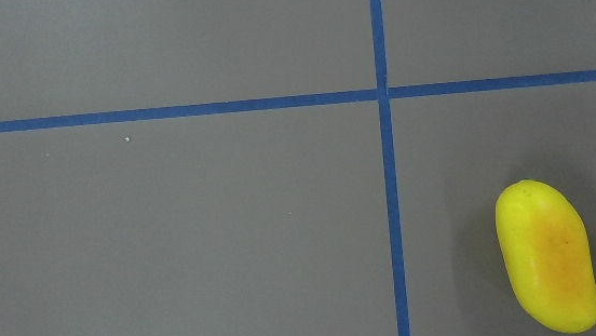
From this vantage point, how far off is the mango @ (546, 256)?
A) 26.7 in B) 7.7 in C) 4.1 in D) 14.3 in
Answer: D) 14.3 in
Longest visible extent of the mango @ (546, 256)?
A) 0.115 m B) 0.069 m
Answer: A) 0.115 m
